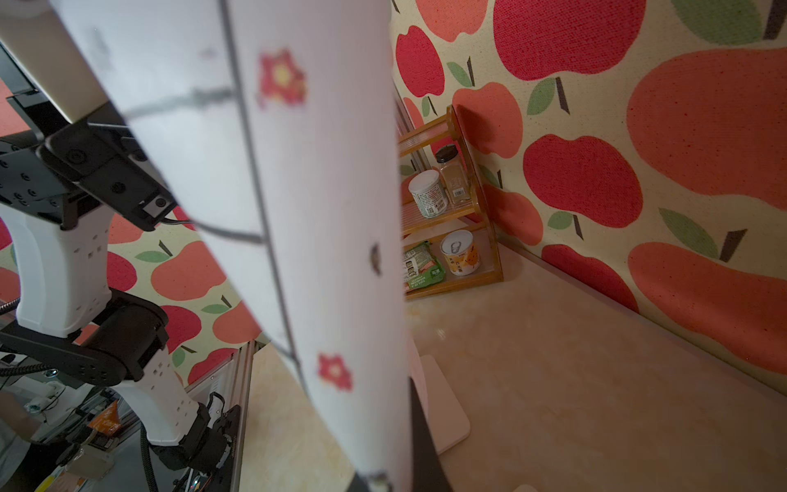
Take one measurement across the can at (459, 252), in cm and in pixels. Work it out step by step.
Physical size ≈ 6.7 cm
Opposite edges: (445, 257), (476, 248)
Apparent size = sqrt((476 - 445)^2 + (257 - 248)^2) = 32 px
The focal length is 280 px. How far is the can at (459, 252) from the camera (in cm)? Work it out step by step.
Depth = focal length * physical size / apparent size = 280 * 6.7 / 32 = 58.6 cm
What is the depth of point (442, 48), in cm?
50.9
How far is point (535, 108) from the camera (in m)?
0.405
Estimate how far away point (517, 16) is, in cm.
35.4
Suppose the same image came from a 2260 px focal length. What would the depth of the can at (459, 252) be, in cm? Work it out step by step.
Depth = focal length * physical size / apparent size = 2260 * 6.7 / 32 = 473.2 cm
